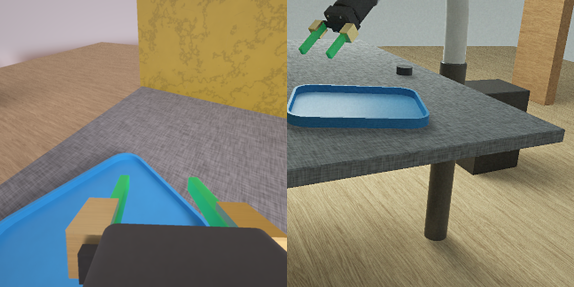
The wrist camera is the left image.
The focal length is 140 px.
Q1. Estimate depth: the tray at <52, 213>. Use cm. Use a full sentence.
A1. In this image, the depth of the tray at <52, 213> is roughly 23.1 centimetres.

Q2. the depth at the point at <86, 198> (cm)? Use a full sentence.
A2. The distance from the camera to the point at <86, 198> is 24.8 centimetres.

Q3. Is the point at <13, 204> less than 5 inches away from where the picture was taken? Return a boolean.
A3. False

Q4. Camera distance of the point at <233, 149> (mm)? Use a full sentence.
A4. In this image, the depth of the point at <233, 149> is roughly 325 millimetres.

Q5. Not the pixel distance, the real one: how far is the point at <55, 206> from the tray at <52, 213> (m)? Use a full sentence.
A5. The Euclidean distance from the point at <55, 206> to the tray at <52, 213> measures 0.012 metres.

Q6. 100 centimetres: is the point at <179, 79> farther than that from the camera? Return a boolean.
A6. False

